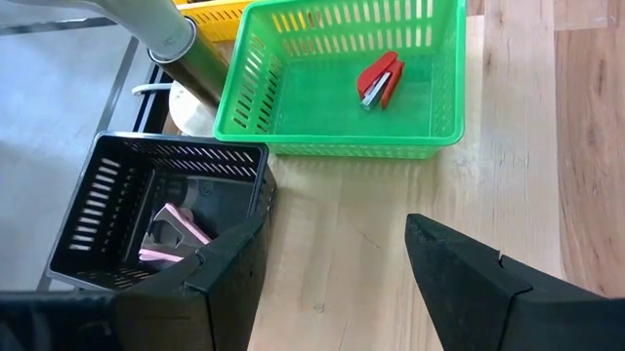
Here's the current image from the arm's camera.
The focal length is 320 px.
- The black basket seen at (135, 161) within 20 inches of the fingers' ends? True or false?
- True
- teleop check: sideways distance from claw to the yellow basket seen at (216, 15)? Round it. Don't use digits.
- Left four inches
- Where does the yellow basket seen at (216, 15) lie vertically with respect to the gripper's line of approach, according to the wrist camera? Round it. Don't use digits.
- Up four inches
